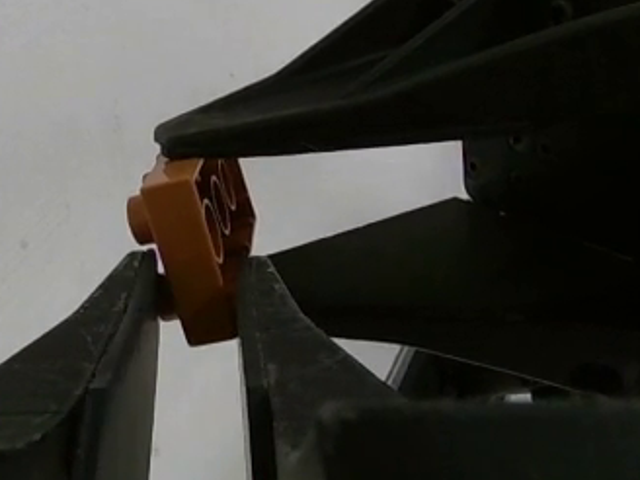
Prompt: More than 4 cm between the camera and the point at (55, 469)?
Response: Yep

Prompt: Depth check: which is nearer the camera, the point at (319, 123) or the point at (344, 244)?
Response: point at (319, 123)

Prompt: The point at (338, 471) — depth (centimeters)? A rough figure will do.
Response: 4

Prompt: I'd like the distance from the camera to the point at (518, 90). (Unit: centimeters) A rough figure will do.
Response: 13

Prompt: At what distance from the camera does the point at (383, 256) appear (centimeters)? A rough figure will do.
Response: 17

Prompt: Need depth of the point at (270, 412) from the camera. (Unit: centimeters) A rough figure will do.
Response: 8

